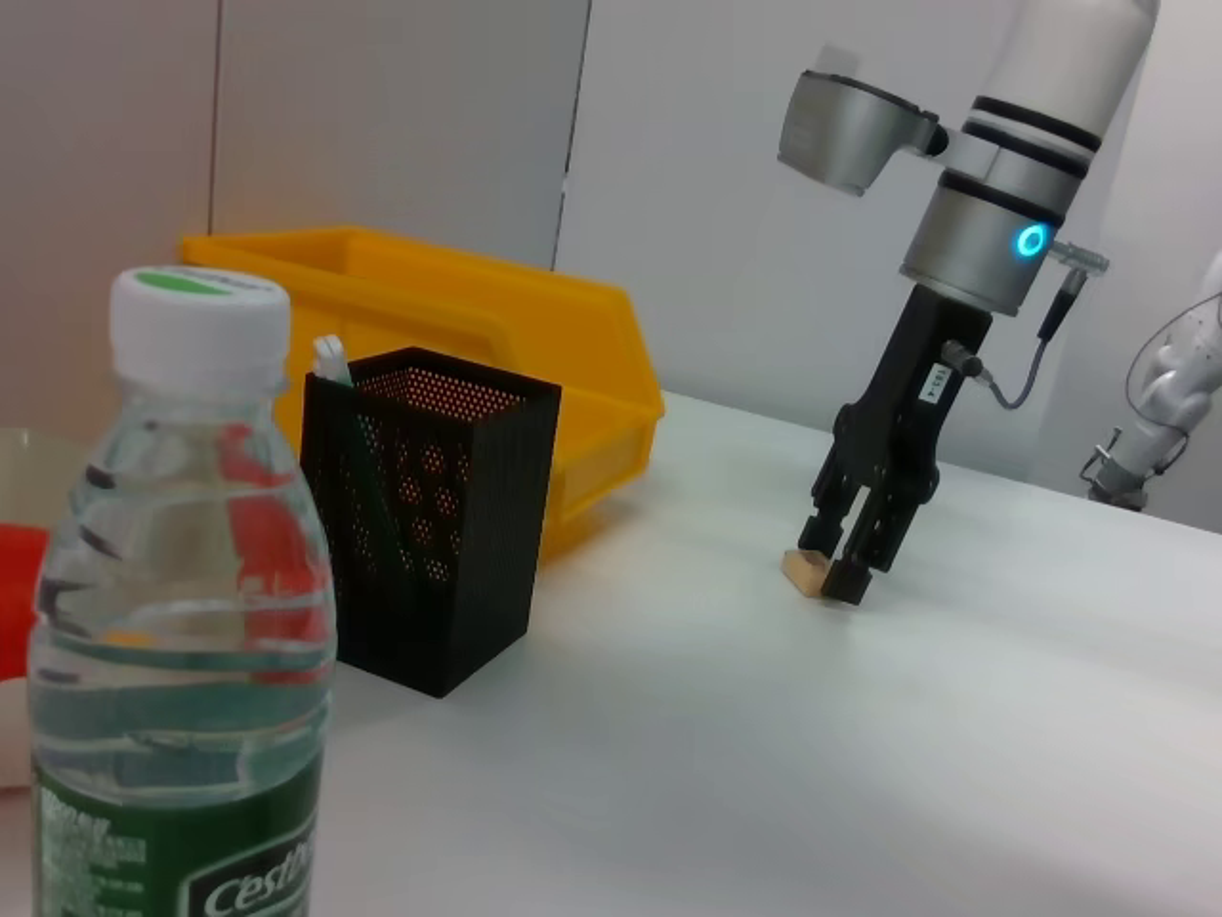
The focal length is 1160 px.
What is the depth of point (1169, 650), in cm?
58.2
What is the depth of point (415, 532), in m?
0.420
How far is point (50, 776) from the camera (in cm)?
23.2
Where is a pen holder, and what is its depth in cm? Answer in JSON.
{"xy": [426, 459], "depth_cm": 40.9}
